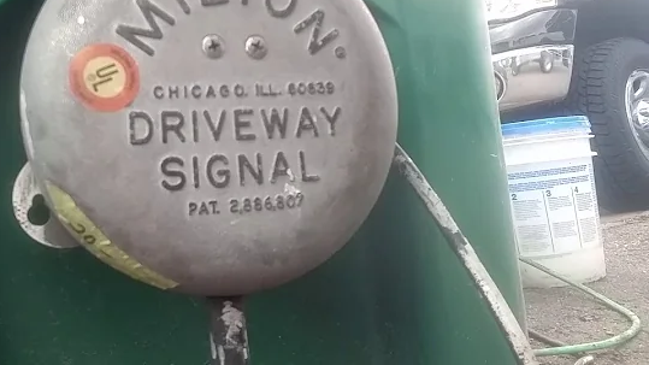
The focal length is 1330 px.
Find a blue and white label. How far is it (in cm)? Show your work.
Location: (554, 207)
Opposite edges: (548, 163), (561, 253)
Size in the image = √((561 − 548)² + (253 − 163)²) = 91 px
Physical size ≈ 20.7 cm
Distance = focal length × physical size / size in the image = 1330 × 20.7 / 91 = 302.5 cm
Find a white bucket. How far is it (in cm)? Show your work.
Location: (554, 199)
Opposite edges: (542, 119), (565, 284)
Size in the image = √((565 − 542)² + (284 − 119)²) = 167 px
Physical size ≈ 37.9 cm
Distance = focal length × physical size / size in the image = 1330 × 37.9 / 167 = 301.8 cm
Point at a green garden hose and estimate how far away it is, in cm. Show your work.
Location: (595, 343)
Opposite edges: (520, 260), (624, 343)
Size in the image = √((624 − 520)² + (343 − 260)²) = 133 px
Physical size ≈ 24.5 cm
Distance = focal length × physical size / size in the image = 1330 × 24.5 / 133 = 245.0 cm
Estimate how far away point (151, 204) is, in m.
1.336
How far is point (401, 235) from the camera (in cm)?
161.9
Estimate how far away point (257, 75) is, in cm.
137.8
